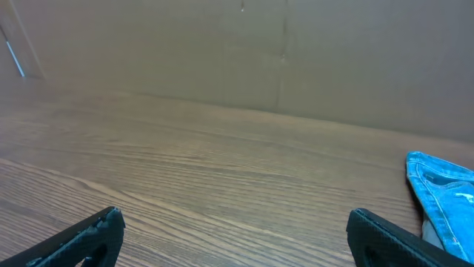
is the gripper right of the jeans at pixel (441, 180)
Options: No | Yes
No
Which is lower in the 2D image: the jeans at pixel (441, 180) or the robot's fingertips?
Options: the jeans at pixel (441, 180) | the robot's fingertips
the robot's fingertips
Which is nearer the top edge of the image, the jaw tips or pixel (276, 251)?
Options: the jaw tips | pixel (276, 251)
the jaw tips
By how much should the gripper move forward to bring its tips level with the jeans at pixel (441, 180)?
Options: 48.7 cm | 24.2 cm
24.2 cm
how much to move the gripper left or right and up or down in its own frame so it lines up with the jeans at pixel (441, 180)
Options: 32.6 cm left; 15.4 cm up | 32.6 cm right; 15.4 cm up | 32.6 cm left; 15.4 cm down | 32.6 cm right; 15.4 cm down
32.6 cm right; 15.4 cm down
